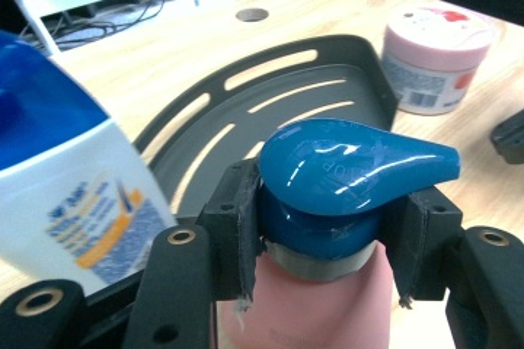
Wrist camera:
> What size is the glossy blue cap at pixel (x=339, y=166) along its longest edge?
approximately 51 mm
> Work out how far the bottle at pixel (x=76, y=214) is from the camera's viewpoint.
approximately 105 mm
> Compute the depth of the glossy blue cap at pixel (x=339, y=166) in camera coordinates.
approximately 79 mm
